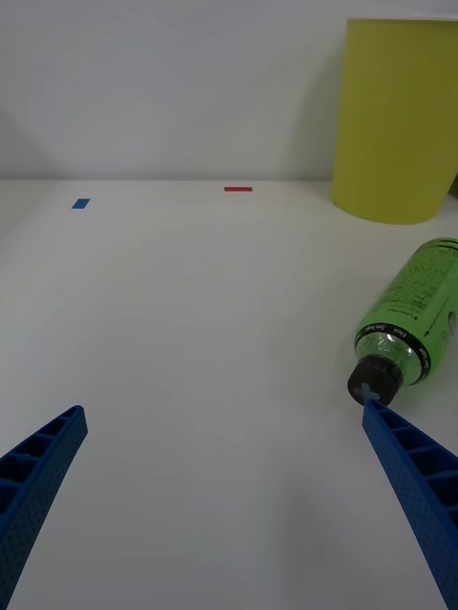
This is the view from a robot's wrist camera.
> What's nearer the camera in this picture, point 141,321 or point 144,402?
point 144,402
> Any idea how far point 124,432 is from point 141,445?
17 mm
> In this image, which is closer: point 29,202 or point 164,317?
point 164,317
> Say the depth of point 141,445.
254 mm
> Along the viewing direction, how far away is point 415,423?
264 mm
